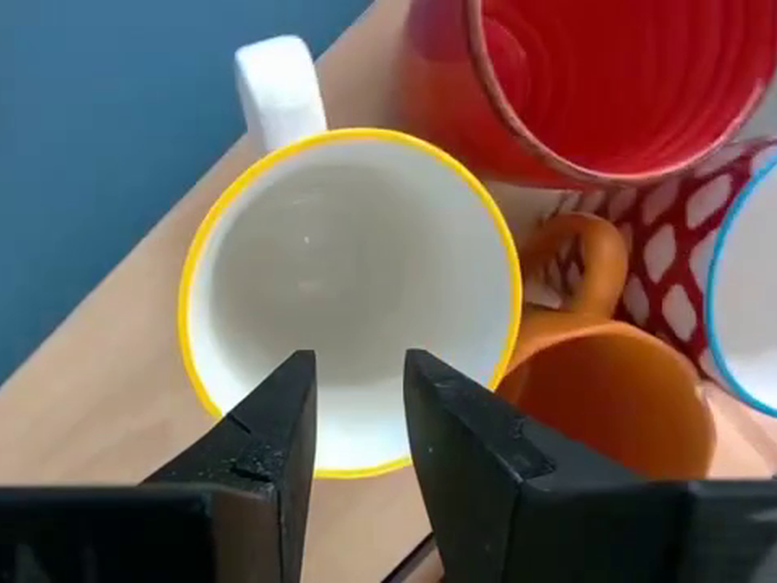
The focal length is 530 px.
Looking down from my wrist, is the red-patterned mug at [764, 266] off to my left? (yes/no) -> No.
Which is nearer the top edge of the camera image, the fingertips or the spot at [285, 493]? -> The fingertips are nearer the top of the camera image than the spot at [285, 493].
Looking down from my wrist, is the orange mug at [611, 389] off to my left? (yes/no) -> No.
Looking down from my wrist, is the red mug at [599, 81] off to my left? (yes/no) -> No.
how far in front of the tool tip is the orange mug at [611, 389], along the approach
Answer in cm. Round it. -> 6 centimeters along the approach axis.
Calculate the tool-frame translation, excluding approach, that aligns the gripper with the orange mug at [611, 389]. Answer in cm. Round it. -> It's 9 centimeters right and 4 centimeters down.
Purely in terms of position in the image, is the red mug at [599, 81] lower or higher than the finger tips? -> In the image, the red mug at [599, 81] appears higher than the finger tips.
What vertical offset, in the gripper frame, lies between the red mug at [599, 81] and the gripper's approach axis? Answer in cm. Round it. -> Should be 6 centimeters up.
